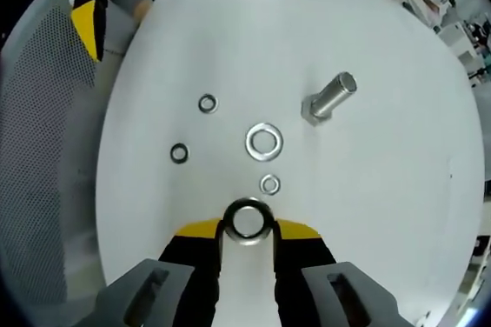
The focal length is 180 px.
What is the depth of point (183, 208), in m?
0.16
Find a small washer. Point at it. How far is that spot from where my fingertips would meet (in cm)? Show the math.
Where the fingertips would meet: pixel (246, 224), depth ≈ 12.5 cm
Small washer: pixel (258, 156), depth ≈ 16.9 cm
Forward = object depth - fingertip depth = 16.9 - 12.5 = 4.4 cm
Right of the fingertips ≈ 1.2 cm
Down from the fingertips ≈ -4.7 cm
Straight-line distance = sqrt(forward^2 + right^2 + down^2) = sqrt(4.4^2 + 1.2^2 + (-4.7)^2) = 6.5 cm
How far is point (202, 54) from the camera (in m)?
0.19
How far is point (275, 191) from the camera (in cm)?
16.4
